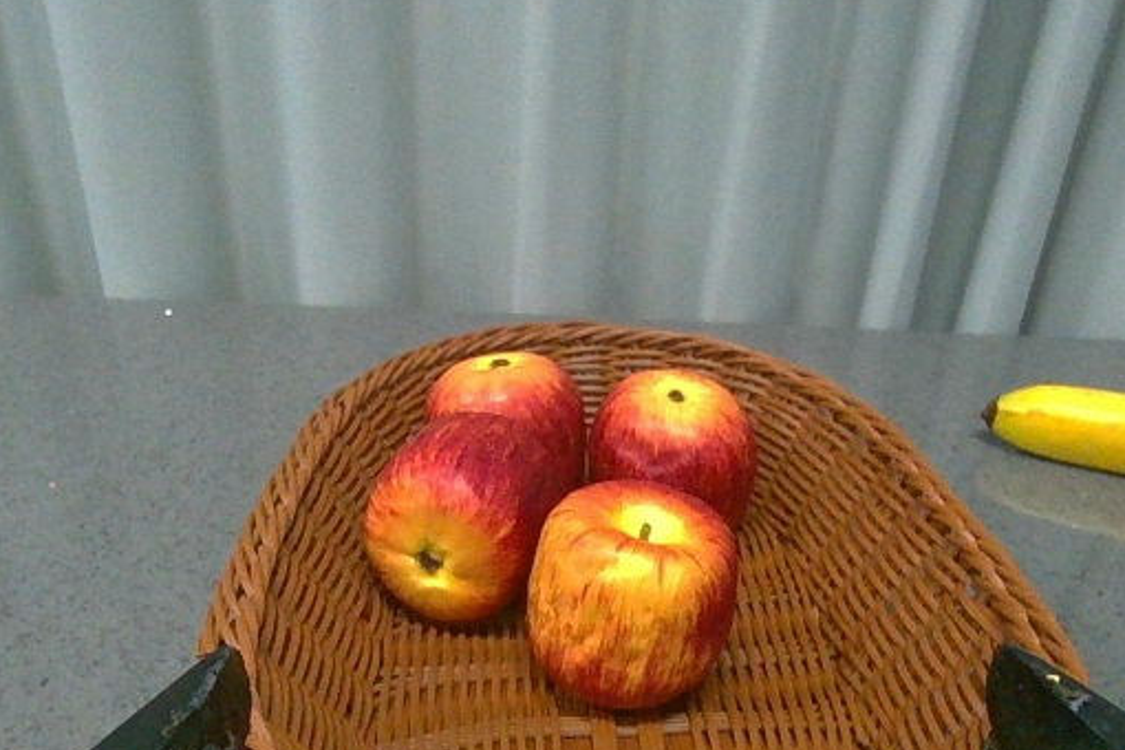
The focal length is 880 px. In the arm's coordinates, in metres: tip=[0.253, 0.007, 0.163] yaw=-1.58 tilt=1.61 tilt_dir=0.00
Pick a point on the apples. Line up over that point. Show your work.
Apples: pixel (634, 592)
Spot straight below the gripper: below the picture
Offset right in the picture: about 0.026 m
Offset up in the picture: about 0.131 m
Picture right, in the arm's axes = (cos(yaw), sin(yaw)) = (cos(-1.58), sin(-1.58)) = (-0.009, -1.000)
Picture up, in the arm's axes = (-sin(yaw), cos(yaw)) = (1.000, -0.009)
Move = offset right * picture right + offset up * picture up = 0.026 * (-0.009, -1.000) + 0.131 * (1.000, -0.009) = (0.131, -0.027) m
New position = tip + move = (0.253, 0.007) + (0.131, -0.027) = (0.384, -0.020) m
Distance to move = sqrt(0.131^2 + (-0.027)^2) = 0.134 m
Lined up before the move (within 0.02 m)? 0.134 >= 0.02, so no
